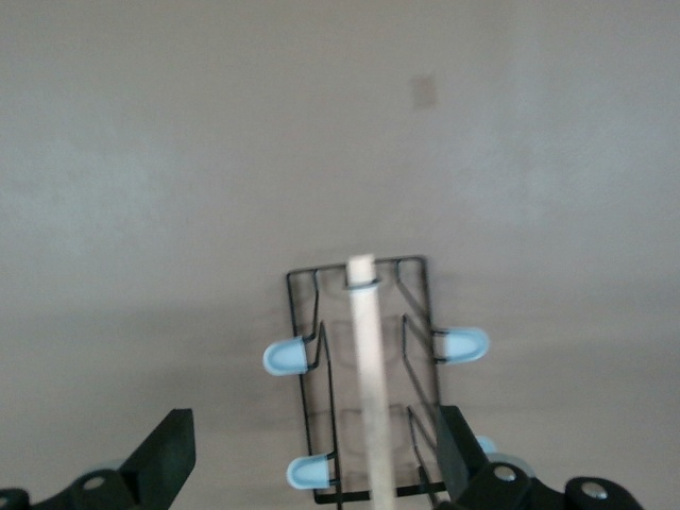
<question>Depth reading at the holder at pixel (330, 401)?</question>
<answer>0.396 m</answer>
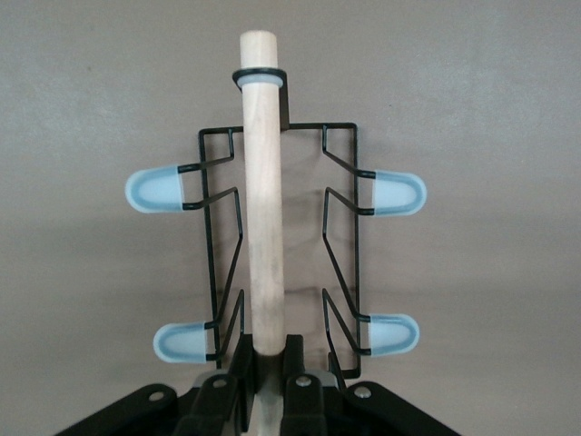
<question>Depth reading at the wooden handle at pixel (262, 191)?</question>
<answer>0.131 m</answer>
